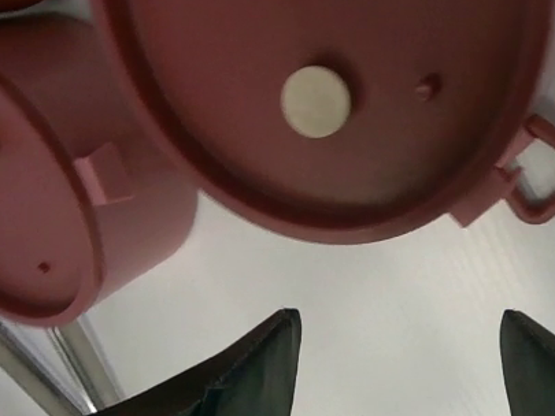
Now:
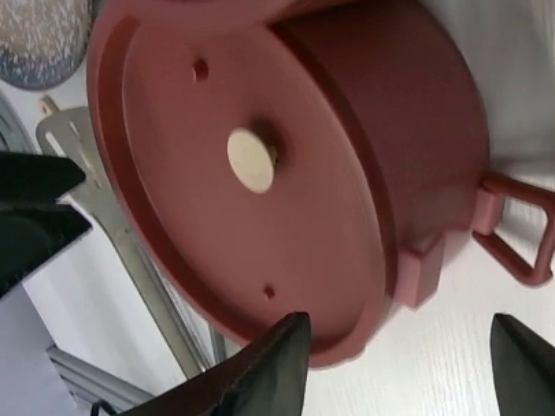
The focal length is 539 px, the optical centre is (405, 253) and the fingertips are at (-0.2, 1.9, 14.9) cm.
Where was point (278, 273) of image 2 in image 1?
[42, 248]
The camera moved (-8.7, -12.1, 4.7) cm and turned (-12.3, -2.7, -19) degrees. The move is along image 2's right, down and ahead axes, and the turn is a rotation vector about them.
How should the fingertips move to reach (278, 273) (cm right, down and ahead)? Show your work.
Same point in image 1: (42, 248)
Lens distortion: small
Corrected for the turn = (42, 248) rotated by (12.3, 2.7, 19) degrees = (102, 16)
Disparity in y = 16 - 273 = -257 px
Pixels from centre = 16 - 253 = -237 px
Depth = (focal length · move down - pixels from centre · move ahead) / disparity = (539 · (-12.1) - (-237) · 4.7) / (-257) = (-6521.9 - (-1113.9)) / (-257) = -5408 / (-257) = 21.0 cm
Right of the camera = (x - centre x) · depth / focal length = (278 - 405) · 21.0 / 539 = -4.9 cm
Down from the camera = (y - centre y) · depth / focal length = (273 - 253) · 21.0 / 539 = 0.8 cm
From the fingertips = (right, down, depth) - fingertips = (-4.9, 0.8, 21.0) - (-0.2, 1.9, 14.9) = (-4.7, -1.1, 6.1) cm
Would the fingertips close on that exact spot? no
